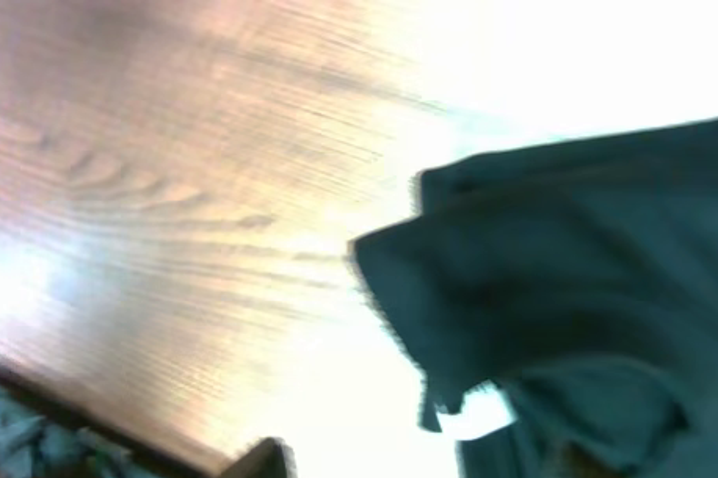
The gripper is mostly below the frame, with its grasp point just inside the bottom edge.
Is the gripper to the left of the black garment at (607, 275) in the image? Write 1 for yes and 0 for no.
1
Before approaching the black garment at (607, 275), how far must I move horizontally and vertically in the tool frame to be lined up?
right: 0.091 m; down: 0.028 m
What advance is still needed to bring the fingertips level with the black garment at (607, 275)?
about 0.153 m
